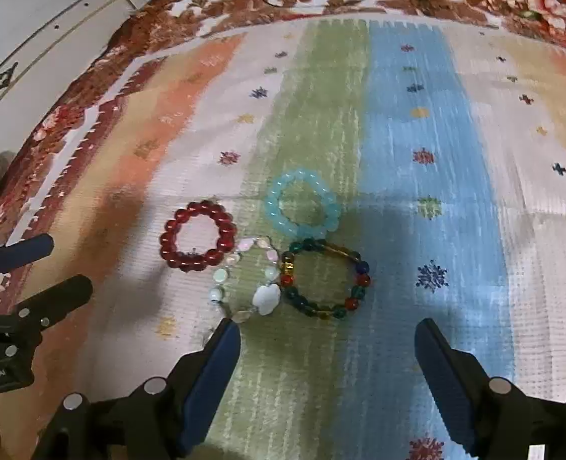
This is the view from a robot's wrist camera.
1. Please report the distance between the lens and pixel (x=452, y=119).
269 mm.
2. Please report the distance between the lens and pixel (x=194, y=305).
228 mm.
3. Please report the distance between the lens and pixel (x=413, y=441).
139 mm.
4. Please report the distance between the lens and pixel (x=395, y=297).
194 mm.
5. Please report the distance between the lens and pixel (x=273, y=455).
156 mm.
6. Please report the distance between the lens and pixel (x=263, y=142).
311 mm.
